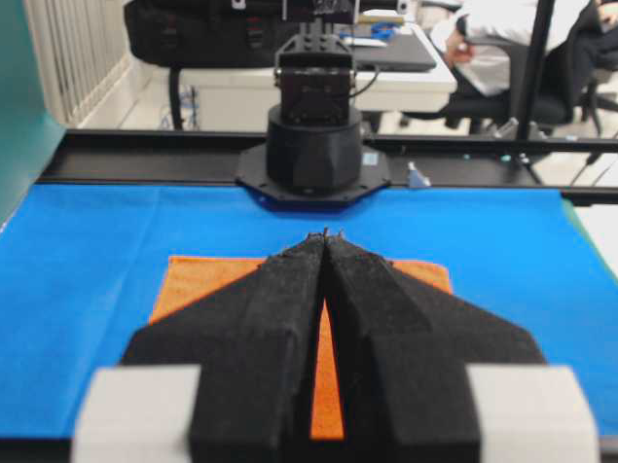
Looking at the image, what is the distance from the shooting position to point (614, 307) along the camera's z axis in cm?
62.4

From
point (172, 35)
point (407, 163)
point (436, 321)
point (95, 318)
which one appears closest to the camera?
point (436, 321)

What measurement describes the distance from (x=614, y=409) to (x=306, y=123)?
0.450 metres

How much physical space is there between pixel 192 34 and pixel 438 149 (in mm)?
680

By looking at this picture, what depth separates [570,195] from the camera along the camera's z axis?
32.41 inches

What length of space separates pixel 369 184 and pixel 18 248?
430mm

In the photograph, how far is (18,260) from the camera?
0.670 meters

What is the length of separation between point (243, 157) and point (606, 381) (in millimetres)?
538

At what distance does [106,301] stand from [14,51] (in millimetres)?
398

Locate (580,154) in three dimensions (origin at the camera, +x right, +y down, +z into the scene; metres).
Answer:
(0.419, -0.119, 0.959)

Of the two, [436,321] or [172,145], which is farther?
[172,145]

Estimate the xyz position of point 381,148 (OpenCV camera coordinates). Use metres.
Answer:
(0.110, -0.126, 0.936)

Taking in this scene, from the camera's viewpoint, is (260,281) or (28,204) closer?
(260,281)

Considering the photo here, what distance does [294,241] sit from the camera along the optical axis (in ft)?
2.345

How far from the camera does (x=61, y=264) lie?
2.188 feet

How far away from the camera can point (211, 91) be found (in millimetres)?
1444

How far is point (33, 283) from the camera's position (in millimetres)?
635

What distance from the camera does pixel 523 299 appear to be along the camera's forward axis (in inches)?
24.93

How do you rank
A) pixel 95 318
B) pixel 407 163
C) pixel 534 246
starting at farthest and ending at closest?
pixel 407 163
pixel 534 246
pixel 95 318

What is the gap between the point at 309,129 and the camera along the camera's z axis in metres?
0.741

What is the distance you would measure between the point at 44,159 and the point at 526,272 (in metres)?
0.655

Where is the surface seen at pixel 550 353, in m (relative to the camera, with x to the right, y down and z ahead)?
(0.218, 0.111, 0.563)
